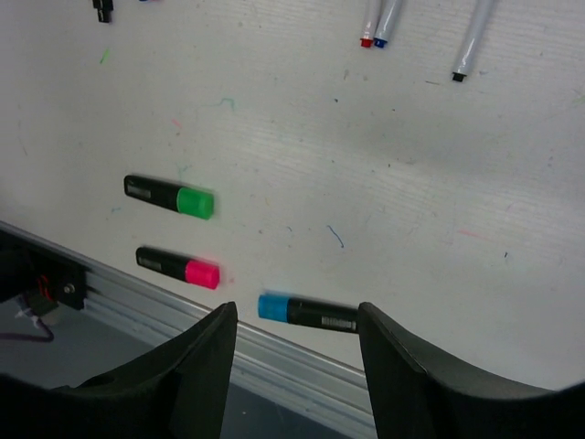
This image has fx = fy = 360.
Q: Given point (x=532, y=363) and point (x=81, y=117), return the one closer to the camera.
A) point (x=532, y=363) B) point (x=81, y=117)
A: A
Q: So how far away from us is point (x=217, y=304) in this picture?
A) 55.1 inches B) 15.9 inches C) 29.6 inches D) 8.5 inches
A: B
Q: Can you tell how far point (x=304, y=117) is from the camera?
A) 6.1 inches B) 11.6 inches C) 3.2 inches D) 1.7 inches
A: B
